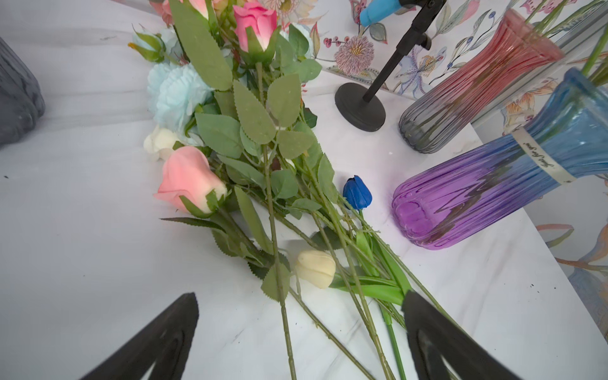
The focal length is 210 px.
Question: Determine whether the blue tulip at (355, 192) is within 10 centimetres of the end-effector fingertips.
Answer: no

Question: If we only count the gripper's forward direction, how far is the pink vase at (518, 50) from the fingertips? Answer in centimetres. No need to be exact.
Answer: around 27 centimetres

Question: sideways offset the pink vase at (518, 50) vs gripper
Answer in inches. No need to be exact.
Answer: right: 12 inches

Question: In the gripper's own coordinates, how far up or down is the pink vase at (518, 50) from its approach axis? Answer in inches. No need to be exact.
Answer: up: 4 inches

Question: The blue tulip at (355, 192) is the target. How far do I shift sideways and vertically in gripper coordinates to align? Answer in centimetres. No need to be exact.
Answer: right: 7 centimetres, down: 5 centimetres

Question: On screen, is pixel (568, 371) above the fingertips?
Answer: no

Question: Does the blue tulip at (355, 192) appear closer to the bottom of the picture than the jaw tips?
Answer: no

